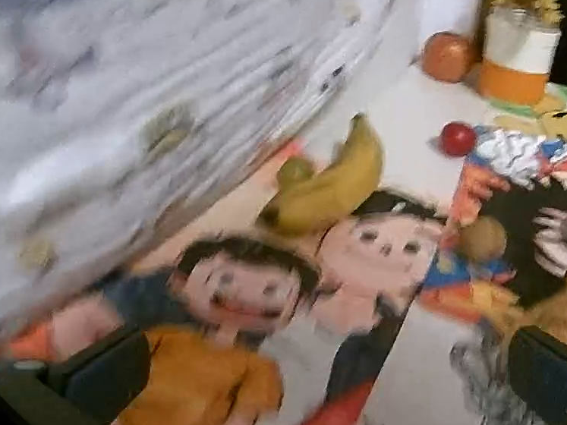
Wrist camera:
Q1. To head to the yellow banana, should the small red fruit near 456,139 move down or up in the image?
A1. Down

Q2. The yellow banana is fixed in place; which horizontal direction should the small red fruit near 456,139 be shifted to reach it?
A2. Left

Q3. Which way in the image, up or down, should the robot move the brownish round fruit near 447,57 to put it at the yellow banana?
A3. Down

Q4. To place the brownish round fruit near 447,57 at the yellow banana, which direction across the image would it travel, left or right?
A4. Left

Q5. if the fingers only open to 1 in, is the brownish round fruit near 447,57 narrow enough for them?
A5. No

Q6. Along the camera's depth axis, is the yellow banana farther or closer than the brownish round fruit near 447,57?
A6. Closer

